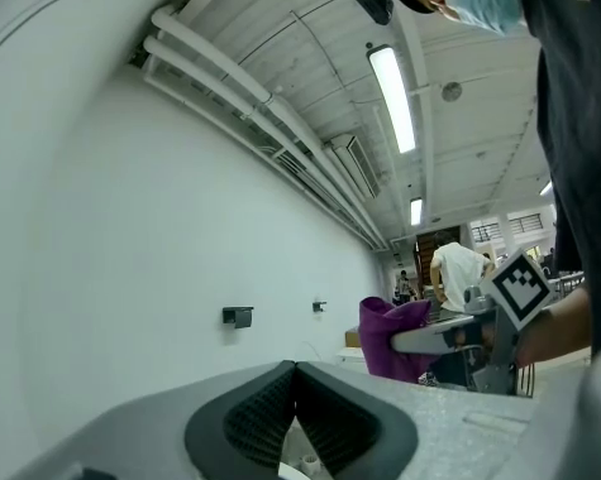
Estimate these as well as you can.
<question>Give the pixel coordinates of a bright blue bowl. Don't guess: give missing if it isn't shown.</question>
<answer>missing</answer>
<question>Of the two, point (160, 123) and point (330, 257), which one is farther back?</question>
<answer>Point (330, 257) is further.</answer>
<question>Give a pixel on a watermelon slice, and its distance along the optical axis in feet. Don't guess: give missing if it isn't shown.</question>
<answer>missing</answer>
<question>Find a purple cloth and give the pixel. Don't guess: give missing if it isn't shown.</question>
<answer>(376, 342)</answer>
